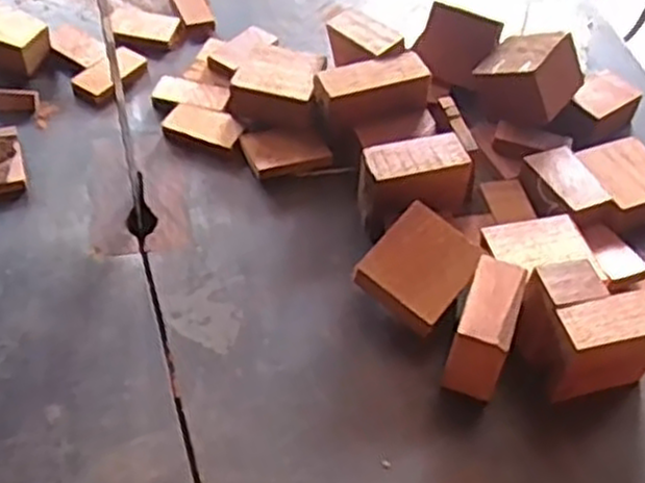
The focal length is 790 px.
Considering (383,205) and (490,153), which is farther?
(490,153)

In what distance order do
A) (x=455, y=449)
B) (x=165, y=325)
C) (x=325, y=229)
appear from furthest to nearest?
(x=325, y=229)
(x=165, y=325)
(x=455, y=449)

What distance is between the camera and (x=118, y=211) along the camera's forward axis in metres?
0.521

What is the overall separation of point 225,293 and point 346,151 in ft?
0.452

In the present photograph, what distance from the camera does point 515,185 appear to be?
545mm

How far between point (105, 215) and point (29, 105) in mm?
127

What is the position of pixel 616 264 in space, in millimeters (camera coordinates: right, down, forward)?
(189, 15, 502)

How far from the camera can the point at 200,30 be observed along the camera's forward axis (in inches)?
25.69

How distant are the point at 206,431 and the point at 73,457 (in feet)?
0.224

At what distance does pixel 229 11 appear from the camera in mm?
684

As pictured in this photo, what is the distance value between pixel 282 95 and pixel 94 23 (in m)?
0.206

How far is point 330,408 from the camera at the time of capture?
43.5cm

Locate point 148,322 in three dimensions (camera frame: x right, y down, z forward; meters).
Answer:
(-0.102, 0.047, 0.466)

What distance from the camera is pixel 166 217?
522 millimetres

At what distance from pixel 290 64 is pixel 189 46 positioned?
107mm

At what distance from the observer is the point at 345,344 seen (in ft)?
1.513

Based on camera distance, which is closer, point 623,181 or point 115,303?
point 115,303

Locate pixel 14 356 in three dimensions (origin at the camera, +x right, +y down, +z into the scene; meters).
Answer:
(-0.171, 0.064, 0.446)

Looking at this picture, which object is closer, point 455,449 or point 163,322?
point 455,449

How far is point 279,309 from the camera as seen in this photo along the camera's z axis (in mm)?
477

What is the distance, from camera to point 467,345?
412mm

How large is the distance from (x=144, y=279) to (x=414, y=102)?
0.222m

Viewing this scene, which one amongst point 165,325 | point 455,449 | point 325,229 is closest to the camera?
point 455,449
